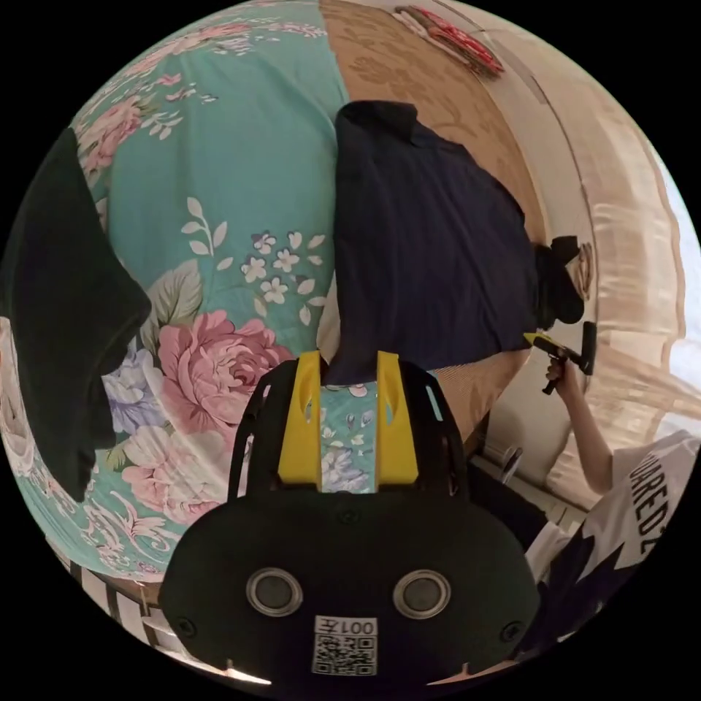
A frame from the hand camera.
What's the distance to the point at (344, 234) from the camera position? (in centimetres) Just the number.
16.6
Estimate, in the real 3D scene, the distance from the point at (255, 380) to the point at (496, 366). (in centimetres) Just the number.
40.0
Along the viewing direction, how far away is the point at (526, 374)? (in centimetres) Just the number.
109.9
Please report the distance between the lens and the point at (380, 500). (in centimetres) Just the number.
5.0
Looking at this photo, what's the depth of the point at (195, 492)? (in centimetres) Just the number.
13.4
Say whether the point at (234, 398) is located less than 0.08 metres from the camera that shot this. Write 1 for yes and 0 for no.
0
